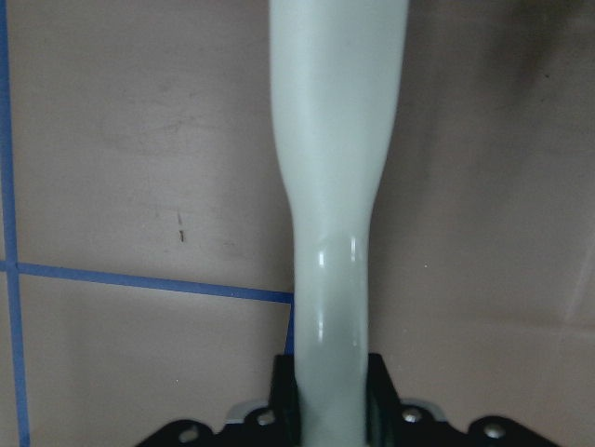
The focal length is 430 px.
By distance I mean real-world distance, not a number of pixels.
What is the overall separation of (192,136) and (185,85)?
38 mm

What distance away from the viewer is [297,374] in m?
0.135

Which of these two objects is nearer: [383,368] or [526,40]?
[383,368]

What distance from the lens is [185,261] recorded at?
0.361m

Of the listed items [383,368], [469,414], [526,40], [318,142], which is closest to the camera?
[318,142]

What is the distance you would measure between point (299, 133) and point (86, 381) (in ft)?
1.216

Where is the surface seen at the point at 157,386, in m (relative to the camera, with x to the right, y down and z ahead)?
(-0.130, 0.147, 0.394)

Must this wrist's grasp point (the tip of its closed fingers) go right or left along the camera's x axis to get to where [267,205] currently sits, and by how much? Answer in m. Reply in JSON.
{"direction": "left", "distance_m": 0.039}

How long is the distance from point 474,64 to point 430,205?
0.110 meters

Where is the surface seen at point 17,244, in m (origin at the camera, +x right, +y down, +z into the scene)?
(-0.233, 0.016, 0.355)

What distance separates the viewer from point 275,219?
35.2 cm

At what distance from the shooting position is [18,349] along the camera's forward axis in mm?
383

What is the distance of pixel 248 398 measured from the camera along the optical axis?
39.9 centimetres

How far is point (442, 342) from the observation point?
38.4 centimetres

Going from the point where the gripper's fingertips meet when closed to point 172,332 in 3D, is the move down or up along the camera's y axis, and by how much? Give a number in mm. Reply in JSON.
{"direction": "down", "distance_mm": 37}

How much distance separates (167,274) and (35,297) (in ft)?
0.383

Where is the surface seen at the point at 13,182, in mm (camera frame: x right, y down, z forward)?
(-227, -34, 341)

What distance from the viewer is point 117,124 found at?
33.0cm

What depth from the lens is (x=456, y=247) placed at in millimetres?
359

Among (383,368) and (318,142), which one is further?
(383,368)

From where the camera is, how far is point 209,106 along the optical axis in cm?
32.7

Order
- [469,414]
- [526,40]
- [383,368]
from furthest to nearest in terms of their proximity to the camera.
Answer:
[469,414] → [526,40] → [383,368]

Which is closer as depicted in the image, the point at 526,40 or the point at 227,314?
the point at 526,40

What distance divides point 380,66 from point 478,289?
297 mm

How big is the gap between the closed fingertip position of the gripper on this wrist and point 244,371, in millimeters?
250

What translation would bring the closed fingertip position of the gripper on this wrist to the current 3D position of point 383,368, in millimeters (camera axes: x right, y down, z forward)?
(16, -9, -15)

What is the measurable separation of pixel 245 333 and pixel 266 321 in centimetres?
2.2
